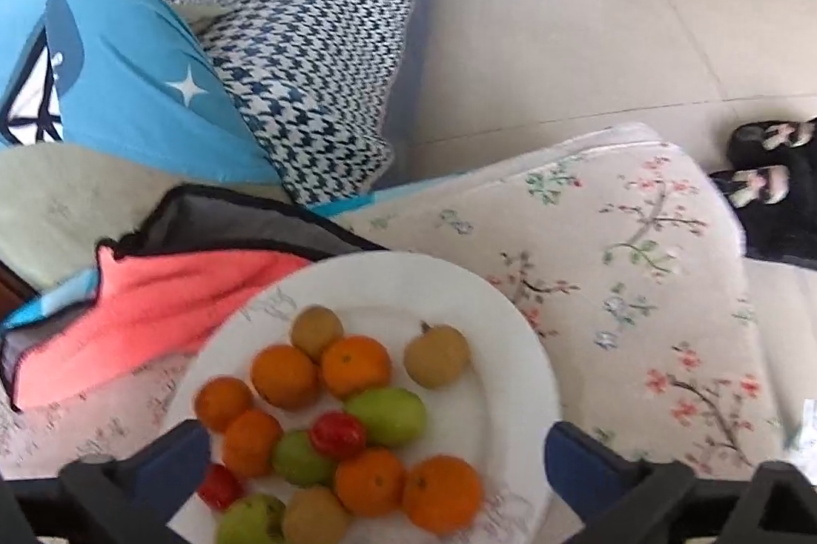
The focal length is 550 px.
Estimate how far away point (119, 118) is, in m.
0.32
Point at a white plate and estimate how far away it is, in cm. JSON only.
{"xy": [493, 419], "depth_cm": 22.7}
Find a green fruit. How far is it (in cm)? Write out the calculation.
Position in the image: (390, 413)
Opposite edges: (371, 388), (411, 442)
Size in pixels = √((411 - 371)² + (442 - 388)²) = 67 px
Actual size ≈ 2.8 cm
Depth = focal length · actual size / size in pixels = 550 · 2.8 / 67 = 23.0 cm
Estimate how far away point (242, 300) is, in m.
0.32
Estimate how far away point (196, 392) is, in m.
0.27
